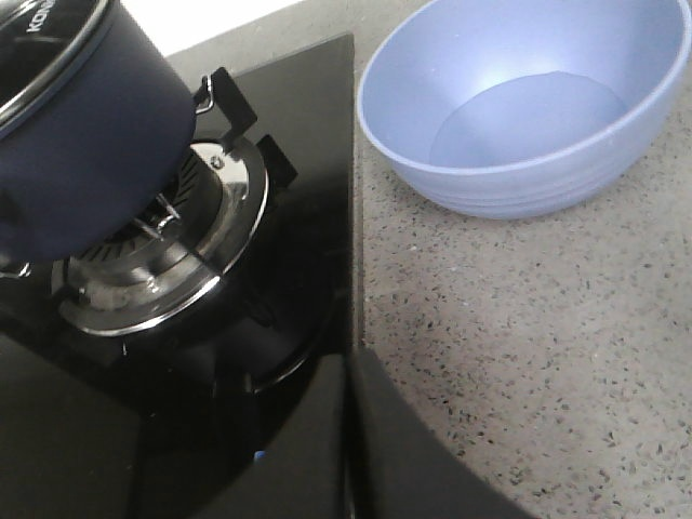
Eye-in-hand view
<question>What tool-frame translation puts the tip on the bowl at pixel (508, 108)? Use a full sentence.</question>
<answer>To touch the bowl, the robot must shift its gripper 9.7 cm right, 3.7 cm up and 22.6 cm forward.</answer>
